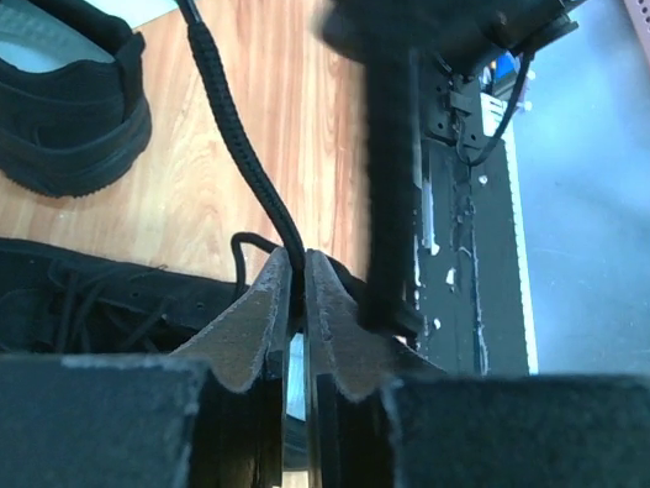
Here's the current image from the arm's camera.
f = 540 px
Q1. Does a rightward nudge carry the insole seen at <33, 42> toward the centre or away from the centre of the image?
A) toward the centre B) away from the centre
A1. A) toward the centre

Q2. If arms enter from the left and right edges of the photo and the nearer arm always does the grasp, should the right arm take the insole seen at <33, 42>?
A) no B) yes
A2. A) no

